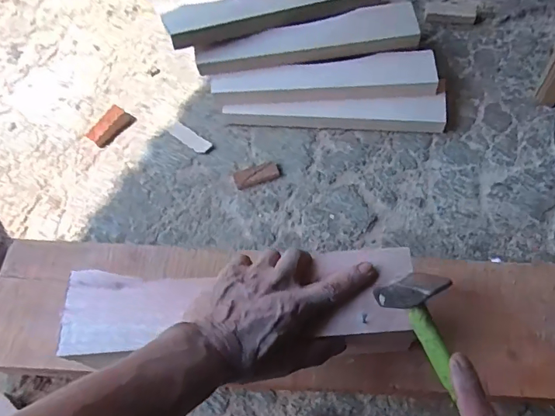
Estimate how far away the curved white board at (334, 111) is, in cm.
68.6
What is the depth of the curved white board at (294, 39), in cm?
68.1
